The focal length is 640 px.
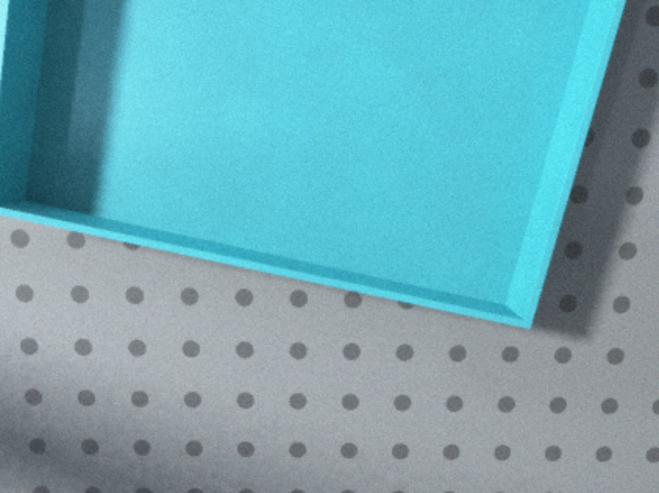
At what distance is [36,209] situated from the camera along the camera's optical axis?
27.1 cm

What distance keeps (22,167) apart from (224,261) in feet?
0.327

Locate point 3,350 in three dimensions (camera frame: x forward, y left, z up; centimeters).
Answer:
(29.9, 15.3, -5.0)

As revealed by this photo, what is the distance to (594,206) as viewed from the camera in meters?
0.290

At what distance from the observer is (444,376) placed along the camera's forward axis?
0.983ft

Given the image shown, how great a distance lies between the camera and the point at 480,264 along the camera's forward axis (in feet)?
0.952

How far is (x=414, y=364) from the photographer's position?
0.981ft

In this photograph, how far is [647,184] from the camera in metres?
0.289

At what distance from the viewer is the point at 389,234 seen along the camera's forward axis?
0.948 ft

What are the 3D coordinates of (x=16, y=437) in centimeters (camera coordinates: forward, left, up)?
(30.4, 15.2, -9.3)

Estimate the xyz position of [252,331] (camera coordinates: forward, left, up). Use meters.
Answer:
(0.298, 0.036, -0.041)

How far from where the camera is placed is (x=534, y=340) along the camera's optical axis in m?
0.297

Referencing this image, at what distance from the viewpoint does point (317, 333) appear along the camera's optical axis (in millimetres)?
298
